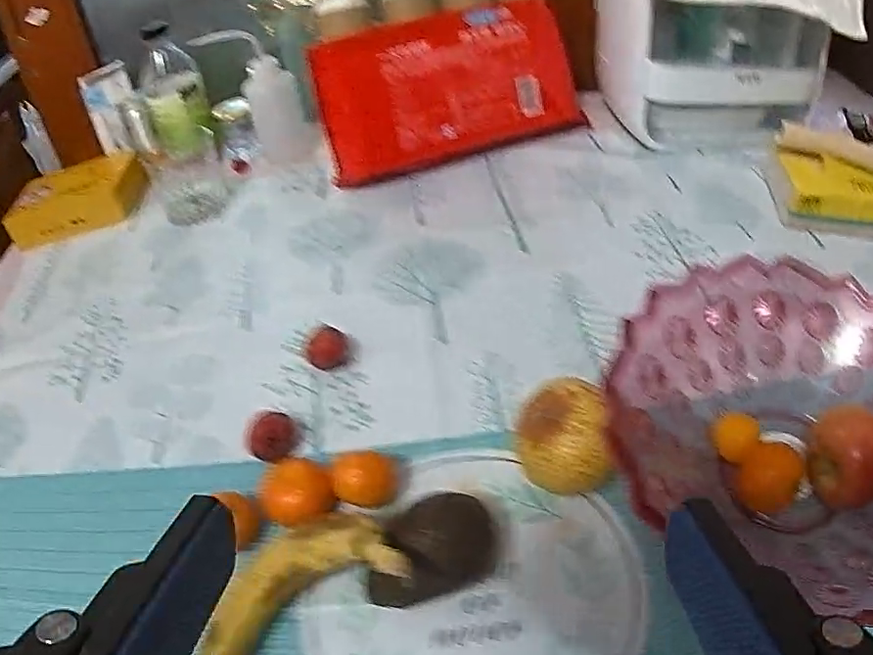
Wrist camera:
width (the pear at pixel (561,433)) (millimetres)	59
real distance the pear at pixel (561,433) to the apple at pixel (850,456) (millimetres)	182
